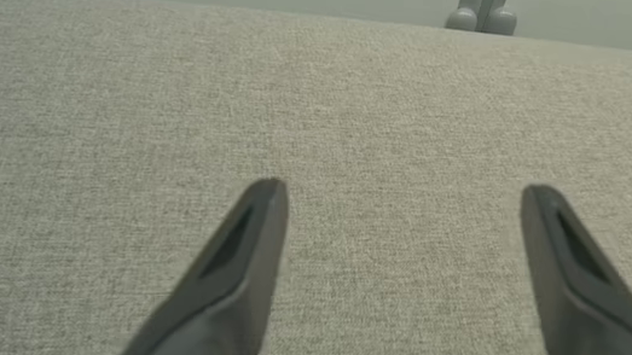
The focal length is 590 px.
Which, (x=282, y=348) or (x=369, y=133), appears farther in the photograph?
(x=369, y=133)

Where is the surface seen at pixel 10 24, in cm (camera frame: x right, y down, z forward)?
(-14.6, -7.3, 30.4)

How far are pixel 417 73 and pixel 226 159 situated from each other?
12.8cm

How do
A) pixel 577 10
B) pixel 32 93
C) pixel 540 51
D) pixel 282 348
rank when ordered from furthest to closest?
pixel 577 10 → pixel 540 51 → pixel 32 93 → pixel 282 348

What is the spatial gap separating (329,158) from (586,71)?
204 mm

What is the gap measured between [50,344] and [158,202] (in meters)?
0.062

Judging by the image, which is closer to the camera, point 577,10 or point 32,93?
point 32,93

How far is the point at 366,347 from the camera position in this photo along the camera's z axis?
7.43 inches

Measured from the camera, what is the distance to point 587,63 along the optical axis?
0.370 m

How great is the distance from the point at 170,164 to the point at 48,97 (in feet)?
0.217

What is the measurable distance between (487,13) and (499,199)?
1.676 feet

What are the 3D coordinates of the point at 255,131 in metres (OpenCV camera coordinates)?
(-0.025, -0.019, 0.260)

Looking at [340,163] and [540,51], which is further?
[540,51]

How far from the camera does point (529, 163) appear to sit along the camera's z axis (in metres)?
0.268

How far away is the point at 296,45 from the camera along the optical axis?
33.1 cm

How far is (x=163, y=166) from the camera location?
0.781 ft

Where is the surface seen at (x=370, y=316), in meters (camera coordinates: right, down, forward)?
(0.018, 0.046, 0.196)

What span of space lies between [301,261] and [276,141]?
65mm

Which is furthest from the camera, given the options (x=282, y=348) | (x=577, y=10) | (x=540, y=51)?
(x=577, y=10)

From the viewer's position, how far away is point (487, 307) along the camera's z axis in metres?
0.204

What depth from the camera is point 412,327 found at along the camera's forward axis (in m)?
0.195

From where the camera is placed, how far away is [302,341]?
18.8 centimetres

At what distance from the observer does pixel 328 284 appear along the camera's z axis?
204 mm
